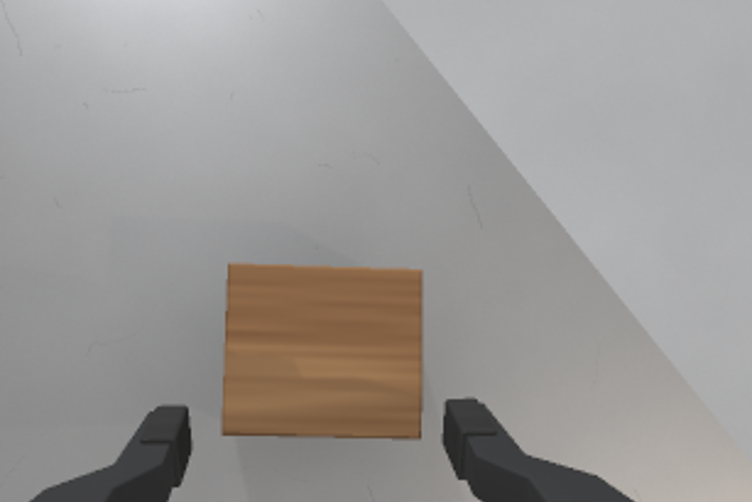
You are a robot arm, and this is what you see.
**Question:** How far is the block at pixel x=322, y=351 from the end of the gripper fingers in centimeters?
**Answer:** ~2.0cm.

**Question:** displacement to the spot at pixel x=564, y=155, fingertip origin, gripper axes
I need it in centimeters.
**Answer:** 7.1cm to the right / 5.9cm up / 4.8cm forward.

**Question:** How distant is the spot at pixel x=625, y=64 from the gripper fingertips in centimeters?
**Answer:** ~13.6cm.

